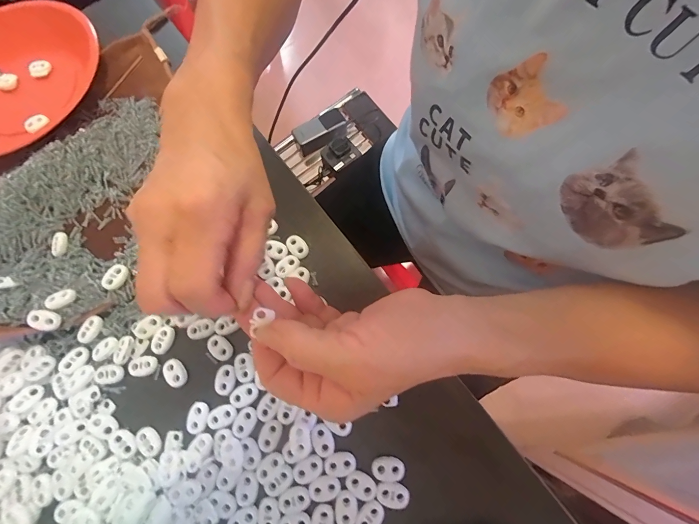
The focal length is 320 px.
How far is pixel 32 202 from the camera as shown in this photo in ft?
0.985

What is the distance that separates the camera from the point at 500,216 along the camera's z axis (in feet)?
0.848

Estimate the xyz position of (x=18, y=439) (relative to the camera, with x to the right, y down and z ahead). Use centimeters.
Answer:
(-25.5, 13.7, 24.9)

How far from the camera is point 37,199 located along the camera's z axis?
30.1 centimetres

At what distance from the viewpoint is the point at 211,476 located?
0.780 feet

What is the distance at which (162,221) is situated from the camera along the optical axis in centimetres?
16.0

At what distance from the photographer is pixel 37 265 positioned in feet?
0.955

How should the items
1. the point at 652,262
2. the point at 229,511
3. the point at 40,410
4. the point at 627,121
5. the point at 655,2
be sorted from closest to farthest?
1. the point at 655,2
2. the point at 627,121
3. the point at 652,262
4. the point at 229,511
5. the point at 40,410

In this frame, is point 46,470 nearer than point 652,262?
No

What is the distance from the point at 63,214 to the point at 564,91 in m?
0.411

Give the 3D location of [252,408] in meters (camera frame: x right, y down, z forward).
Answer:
(-0.075, 0.113, 0.250)

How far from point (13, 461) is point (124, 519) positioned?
0.104 m

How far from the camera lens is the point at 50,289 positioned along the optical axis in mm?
279

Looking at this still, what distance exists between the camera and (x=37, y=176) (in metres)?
0.298

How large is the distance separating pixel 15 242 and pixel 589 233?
0.468 meters

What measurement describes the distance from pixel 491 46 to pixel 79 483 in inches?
16.34

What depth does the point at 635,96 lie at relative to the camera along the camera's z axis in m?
0.159

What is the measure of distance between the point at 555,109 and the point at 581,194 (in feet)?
0.171

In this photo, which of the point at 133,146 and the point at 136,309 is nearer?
the point at 136,309

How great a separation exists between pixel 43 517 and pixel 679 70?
477 millimetres

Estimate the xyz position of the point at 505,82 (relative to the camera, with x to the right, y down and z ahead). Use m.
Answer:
(0.098, -0.112, 0.202)

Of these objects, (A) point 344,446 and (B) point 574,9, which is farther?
(A) point 344,446

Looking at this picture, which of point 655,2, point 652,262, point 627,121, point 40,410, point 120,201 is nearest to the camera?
point 655,2
